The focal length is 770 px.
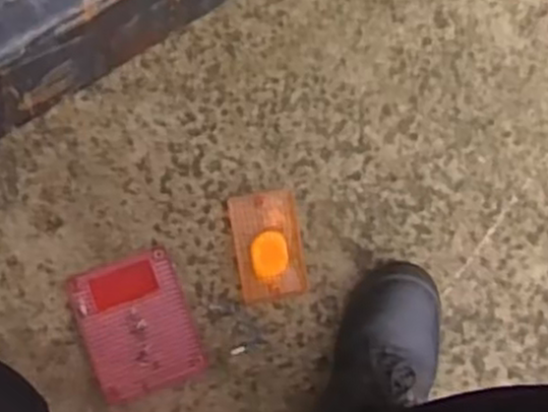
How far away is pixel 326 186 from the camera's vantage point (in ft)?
2.966

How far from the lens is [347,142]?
0.914m

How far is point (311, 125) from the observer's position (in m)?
0.911

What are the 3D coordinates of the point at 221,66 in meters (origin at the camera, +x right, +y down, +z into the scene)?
(-0.061, -0.163, 0.897)

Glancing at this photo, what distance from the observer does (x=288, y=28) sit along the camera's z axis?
915 millimetres

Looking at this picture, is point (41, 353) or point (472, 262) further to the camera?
point (472, 262)

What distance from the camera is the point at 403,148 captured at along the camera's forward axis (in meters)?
0.924

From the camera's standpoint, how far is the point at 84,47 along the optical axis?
0.409 meters

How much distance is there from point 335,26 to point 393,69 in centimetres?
8.6

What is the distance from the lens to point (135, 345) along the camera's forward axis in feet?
2.770

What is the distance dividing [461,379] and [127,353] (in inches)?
15.18

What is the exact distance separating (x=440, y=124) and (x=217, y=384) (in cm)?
40.5

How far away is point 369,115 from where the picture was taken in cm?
92.1

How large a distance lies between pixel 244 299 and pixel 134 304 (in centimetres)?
12.4

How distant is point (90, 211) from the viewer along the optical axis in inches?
33.64

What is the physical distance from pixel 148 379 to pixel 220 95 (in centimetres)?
33.4

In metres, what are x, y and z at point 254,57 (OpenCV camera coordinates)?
(-0.023, -0.174, 0.902)

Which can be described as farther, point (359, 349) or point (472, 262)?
point (472, 262)

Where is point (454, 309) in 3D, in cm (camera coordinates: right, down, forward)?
(21.1, 12.2, 91.2)

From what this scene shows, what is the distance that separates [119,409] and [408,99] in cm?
49.2
